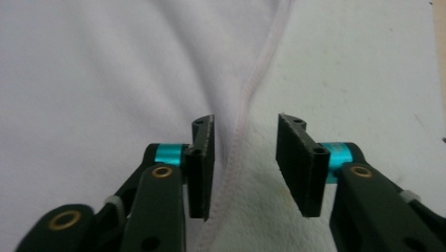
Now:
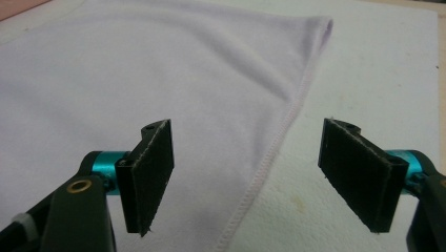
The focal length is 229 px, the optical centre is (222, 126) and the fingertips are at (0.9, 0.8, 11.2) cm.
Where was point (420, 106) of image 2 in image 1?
[415, 53]
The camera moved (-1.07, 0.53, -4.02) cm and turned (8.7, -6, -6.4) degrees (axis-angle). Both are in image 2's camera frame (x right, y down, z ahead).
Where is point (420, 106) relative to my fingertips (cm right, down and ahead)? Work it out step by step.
In image 1: (415, 53)
Lens distortion: small
Corrected for the turn = (415, 53) rotated by (-8.7, 6, 6.4) degrees = (459, 109)
Parallax in x = 459 - 420 = 39 px
Pixels from centre = 459 - 222 = 237 px
Depth = (focal length × move right - pixels from centre × move ahead) / parallax = (229 × (-1.07) - 237 × (-4.02)) / 39 = (-245.03 - (-952.74)) / 39 = 707.71 / 39 = 18.1 cm
Right of the camera ≈ 15.8 cm
Down from the camera ≈ -1.6 cm
From the fingertips = (right, down, depth) - fingertips = (15.8, -1.6, 18.1) - (0.9, 0.8, 11.2) = (14.9, -2.4, 6.9) cm
Between the fingers? no
